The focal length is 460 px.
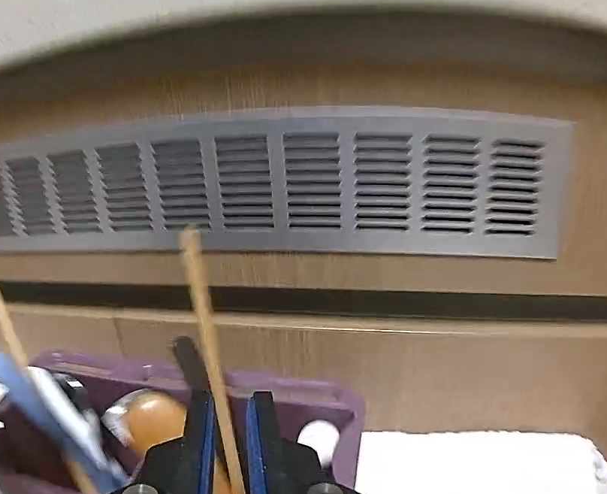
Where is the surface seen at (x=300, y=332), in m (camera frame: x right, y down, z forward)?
(-0.001, 0.055, 0.297)

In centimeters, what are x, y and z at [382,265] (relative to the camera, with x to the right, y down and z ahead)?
(4.7, 1.0, 26.8)

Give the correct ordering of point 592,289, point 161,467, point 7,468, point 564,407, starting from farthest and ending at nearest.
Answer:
1. point 564,407
2. point 592,289
3. point 7,468
4. point 161,467

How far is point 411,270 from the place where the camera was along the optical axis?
267mm

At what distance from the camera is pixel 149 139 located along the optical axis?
25.2cm

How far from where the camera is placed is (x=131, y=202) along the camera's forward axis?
27.0 cm

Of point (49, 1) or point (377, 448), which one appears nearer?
point (49, 1)

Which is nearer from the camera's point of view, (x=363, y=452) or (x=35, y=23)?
(x=35, y=23)

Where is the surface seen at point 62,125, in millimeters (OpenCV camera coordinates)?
(-147, -79, 253)

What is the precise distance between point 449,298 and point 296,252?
10.1 centimetres

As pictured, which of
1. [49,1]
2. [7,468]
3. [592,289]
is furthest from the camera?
[592,289]

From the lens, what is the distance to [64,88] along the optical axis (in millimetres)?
244

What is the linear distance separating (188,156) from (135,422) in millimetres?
148

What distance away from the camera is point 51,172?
0.266 meters

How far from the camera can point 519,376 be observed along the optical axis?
288 millimetres

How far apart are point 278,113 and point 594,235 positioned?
20.1 cm

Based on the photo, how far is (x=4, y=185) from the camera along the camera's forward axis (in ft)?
0.897

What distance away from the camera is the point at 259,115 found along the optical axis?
24.1cm

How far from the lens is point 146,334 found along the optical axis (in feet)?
1.035

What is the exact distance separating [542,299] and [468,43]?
16.1 cm

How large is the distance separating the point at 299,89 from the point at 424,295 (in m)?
0.144

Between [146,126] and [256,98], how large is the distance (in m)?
0.066

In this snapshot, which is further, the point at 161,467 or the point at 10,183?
the point at 10,183
